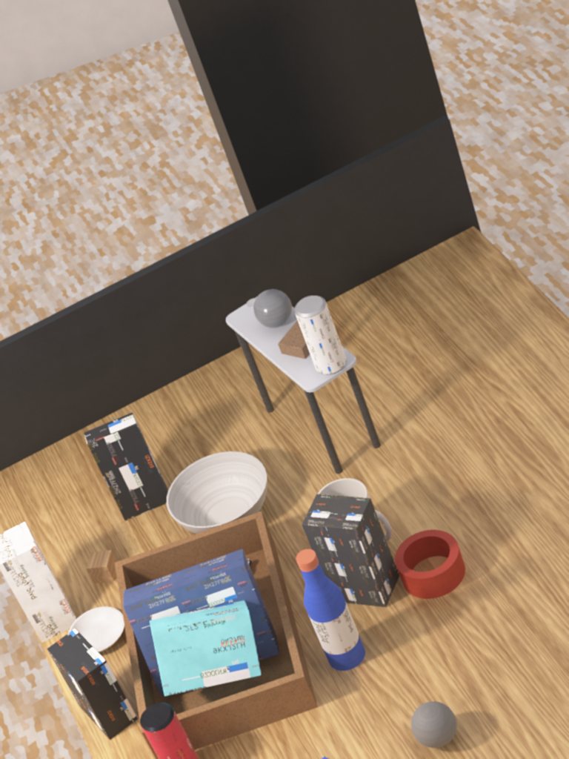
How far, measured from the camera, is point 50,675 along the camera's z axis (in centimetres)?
400.4

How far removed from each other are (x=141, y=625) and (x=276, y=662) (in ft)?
0.73

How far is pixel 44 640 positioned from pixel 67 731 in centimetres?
79.3

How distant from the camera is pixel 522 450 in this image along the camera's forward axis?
314.5 centimetres

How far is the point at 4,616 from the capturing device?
4.18m

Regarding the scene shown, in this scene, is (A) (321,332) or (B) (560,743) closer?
(B) (560,743)

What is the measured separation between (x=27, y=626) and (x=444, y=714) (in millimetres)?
1640

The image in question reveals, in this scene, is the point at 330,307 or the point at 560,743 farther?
the point at 330,307

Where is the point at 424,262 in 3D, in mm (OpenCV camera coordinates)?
(271, -226, 3607)

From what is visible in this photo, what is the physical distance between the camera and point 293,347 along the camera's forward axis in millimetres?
3142

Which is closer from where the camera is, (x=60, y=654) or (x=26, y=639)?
(x=60, y=654)

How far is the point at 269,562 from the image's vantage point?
3.01 m

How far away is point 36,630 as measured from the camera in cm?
311.5

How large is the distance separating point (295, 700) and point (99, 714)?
310mm

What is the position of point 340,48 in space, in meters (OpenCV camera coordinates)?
(0.113, -0.671, 3.794)

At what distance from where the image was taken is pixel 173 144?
17.913 feet

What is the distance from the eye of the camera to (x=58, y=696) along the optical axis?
3951 mm

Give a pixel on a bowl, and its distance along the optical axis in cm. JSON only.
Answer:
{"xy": [217, 491], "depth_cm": 327.1}
